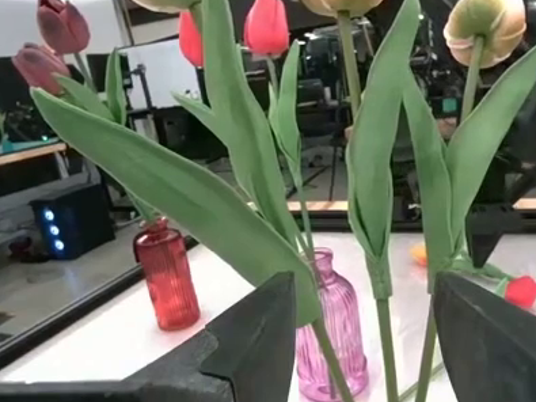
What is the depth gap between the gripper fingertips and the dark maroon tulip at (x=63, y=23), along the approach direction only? 0.280 m
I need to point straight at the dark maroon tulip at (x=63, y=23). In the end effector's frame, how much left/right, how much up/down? 0.220 m to the left, then 0.082 m up
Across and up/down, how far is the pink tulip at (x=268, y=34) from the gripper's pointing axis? 0.059 m to the left, then 0.074 m up
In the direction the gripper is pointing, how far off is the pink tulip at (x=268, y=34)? 0.298 m
